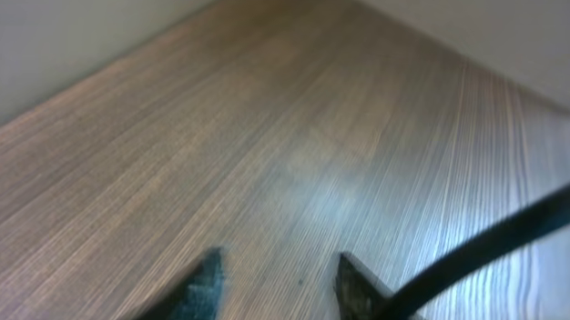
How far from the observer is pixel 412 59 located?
2.083ft

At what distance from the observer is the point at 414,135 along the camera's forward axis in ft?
1.619

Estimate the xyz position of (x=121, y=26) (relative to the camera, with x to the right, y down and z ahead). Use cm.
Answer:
(-22.4, -18.3, 39.9)

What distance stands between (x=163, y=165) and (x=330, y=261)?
0.221 meters

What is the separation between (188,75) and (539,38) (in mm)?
724

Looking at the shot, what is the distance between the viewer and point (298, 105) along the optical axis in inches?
18.13

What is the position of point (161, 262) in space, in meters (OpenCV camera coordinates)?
(-0.120, 0.100, 0.285)

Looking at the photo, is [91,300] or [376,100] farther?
[376,100]

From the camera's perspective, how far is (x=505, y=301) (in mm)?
361

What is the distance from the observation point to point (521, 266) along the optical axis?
39.7cm

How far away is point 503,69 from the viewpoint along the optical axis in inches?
27.28

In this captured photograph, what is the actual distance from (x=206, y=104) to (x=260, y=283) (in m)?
0.248

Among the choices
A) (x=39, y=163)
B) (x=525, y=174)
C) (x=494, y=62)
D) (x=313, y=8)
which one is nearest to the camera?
(x=39, y=163)

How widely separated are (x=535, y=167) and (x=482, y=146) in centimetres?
11.0

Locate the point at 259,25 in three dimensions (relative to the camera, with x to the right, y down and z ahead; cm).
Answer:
(-4.9, -25.5, 55.5)

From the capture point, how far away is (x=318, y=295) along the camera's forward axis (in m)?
0.307

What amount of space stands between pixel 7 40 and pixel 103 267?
242 millimetres

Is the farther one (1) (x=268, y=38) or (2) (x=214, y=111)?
(1) (x=268, y=38)

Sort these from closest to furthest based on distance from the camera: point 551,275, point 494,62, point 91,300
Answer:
point 91,300 → point 551,275 → point 494,62

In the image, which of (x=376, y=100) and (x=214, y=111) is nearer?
(x=214, y=111)

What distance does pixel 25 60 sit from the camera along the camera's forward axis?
309 millimetres

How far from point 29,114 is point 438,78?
0.688m

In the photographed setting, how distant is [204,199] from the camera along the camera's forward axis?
332 mm
